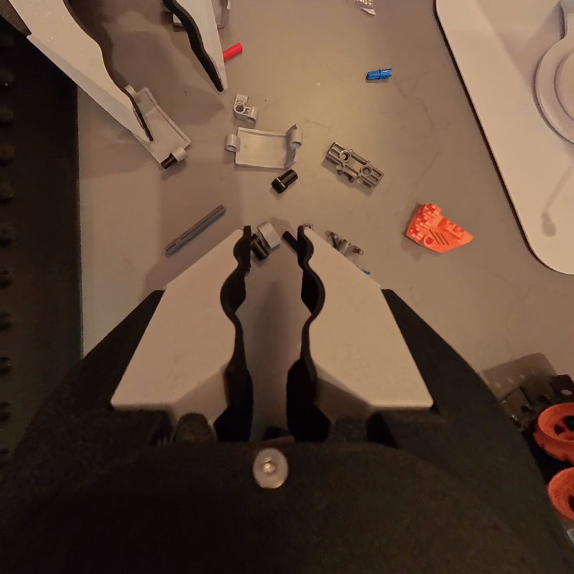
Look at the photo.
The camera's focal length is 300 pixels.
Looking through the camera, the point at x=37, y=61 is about 153 millimetres away.
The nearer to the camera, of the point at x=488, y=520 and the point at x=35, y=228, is the point at x=488, y=520.
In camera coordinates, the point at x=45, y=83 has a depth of 155 millimetres.
